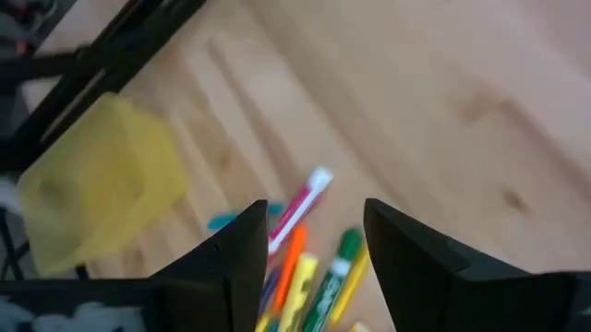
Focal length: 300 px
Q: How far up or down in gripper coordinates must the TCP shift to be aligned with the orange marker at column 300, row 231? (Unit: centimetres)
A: down 10cm
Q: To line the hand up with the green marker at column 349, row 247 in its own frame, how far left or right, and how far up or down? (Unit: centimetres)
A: right 4cm / down 11cm
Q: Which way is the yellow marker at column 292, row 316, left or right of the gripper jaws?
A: left
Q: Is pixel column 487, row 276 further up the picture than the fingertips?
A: no
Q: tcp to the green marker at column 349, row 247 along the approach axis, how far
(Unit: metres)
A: about 0.13m
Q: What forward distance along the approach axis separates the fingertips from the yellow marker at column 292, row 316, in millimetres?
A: about 113mm
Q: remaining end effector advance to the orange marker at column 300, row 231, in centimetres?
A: about 15cm
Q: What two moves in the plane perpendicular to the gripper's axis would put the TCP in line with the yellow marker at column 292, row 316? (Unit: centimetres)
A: left 1cm / down 17cm
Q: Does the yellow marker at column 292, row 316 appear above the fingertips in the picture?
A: no
